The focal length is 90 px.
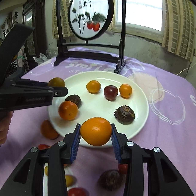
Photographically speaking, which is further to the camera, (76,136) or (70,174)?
(70,174)

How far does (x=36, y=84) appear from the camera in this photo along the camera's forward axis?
15.2 centimetres

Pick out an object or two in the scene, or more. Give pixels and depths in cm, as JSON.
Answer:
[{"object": "orange", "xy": [68, 110], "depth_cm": 18.1}, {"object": "white plate", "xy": [139, 120], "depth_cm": 18.5}]

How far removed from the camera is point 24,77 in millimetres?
375

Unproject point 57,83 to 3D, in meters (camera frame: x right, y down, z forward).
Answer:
(-0.080, -0.030, 0.169)

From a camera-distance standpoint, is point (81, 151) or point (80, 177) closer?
point (80, 177)

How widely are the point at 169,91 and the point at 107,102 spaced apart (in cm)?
24.8

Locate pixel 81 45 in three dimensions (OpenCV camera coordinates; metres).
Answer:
(-0.079, -0.257, 0.399)

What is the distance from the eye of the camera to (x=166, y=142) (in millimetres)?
155

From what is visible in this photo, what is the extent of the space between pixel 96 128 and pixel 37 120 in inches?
7.84

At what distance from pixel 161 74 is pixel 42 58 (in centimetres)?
123.7

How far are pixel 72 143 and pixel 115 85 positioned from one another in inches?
9.68

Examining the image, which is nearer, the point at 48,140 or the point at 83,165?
the point at 83,165

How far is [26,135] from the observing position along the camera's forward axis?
6.76 inches

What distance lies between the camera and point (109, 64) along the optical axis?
41.5 centimetres

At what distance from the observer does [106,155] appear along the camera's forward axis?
153mm

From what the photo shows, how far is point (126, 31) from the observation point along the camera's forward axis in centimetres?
73.6

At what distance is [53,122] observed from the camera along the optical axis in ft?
0.55
